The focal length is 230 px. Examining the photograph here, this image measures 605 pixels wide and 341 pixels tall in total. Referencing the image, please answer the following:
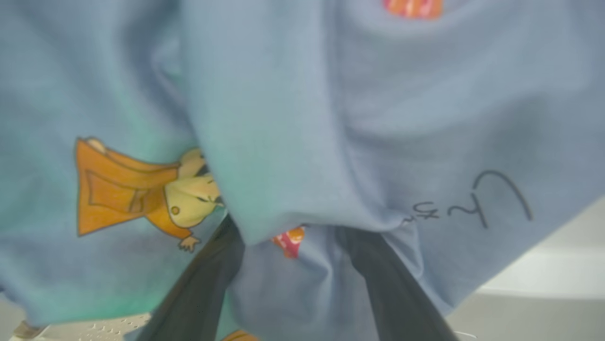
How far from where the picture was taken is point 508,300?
0.108m
